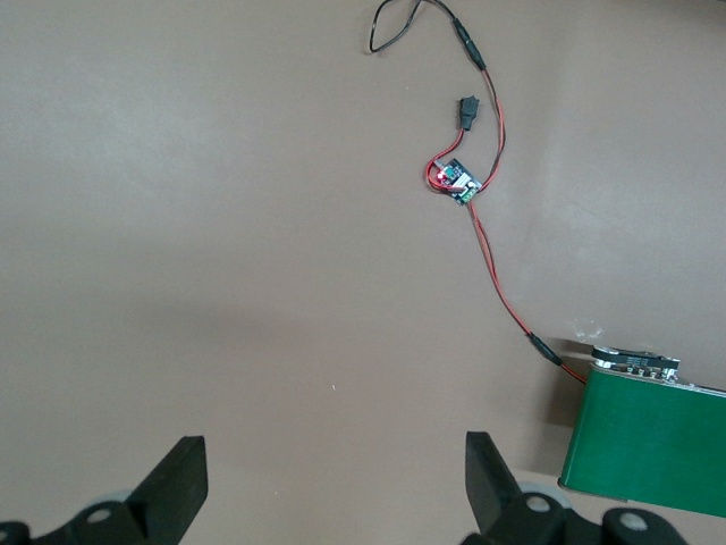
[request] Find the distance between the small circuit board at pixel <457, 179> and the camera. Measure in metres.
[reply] 0.540 metres
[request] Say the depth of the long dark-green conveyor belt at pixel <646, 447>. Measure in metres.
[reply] 0.523 metres
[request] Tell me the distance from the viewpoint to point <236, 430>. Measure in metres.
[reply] 0.592 metres
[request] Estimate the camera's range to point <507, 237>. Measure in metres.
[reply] 0.560 metres
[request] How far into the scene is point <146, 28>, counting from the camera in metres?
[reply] 0.526 metres
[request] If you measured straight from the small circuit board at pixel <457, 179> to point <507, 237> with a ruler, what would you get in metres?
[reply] 0.099 metres
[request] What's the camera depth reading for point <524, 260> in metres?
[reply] 0.564 metres
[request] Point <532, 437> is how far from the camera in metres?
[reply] 0.594 metres
